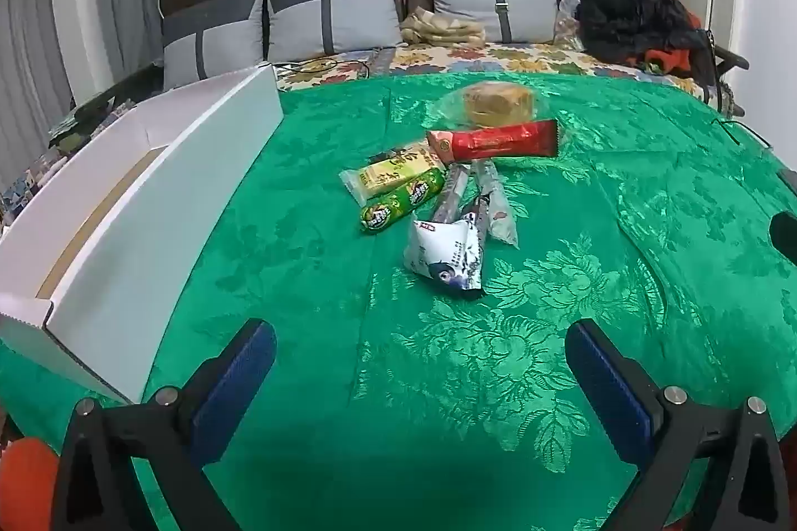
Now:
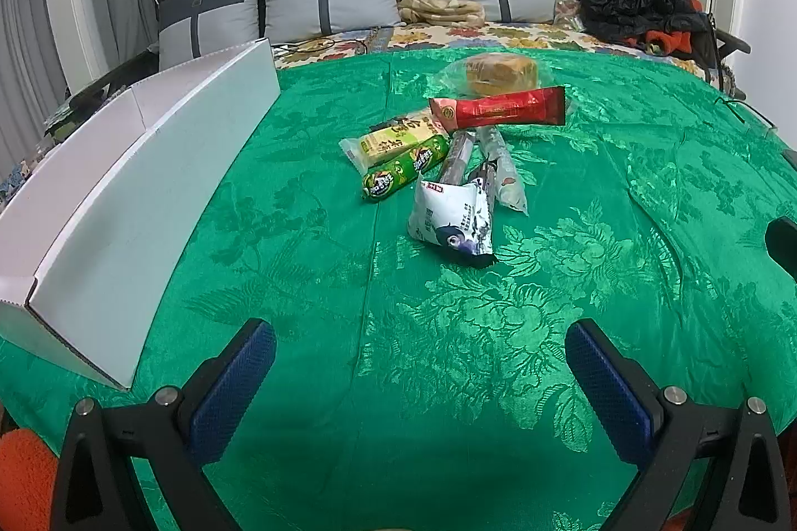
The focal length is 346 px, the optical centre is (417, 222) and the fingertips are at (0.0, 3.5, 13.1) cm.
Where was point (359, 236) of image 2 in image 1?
[357, 268]
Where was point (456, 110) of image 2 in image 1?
[452, 143]
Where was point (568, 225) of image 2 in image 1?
[557, 258]
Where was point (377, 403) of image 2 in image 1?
[370, 425]
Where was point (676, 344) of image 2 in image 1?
[658, 370]
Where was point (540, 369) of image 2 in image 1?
[523, 396]
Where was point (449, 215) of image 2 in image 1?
[440, 252]
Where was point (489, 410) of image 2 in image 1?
[474, 433]
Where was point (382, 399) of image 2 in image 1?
[375, 422]
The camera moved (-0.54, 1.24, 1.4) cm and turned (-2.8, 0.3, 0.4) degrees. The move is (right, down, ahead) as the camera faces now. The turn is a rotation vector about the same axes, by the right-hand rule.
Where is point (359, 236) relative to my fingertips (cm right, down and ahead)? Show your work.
Same point in image 1: (357, 268)
Lens distortion: too large to triangulate
Depth by eye ≈ 25.5 cm
Right of the camera = (x − centre x) × depth / focal length = (359 − 417) × 25.5 / 346 = -4.3 cm
Down from the camera = (y − centre y) × depth / focal length = (236 − 222) × 25.5 / 346 = 1.0 cm
From the fingertips = (right, down, depth) − fingertips = (-4.3, 1.0, 25.5) − (0.0, 3.5, 13.1) = (-4.3, -2.5, 12.4) cm
Between the fingers? no
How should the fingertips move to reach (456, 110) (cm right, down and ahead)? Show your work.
Same point in image 1: (452, 143)
Lens distortion: too large to triangulate
Depth by eye ≈ 32.6 cm
Right of the camera ≈ 3.8 cm
Down from the camera ≈ -11.1 cm
From the fingertips = (right, down, depth) − fingertips = (3.8, -11.1, 32.6) − (0.0, 3.5, 13.1) = (3.8, -14.6, 19.5) cm
Between the fingers? no
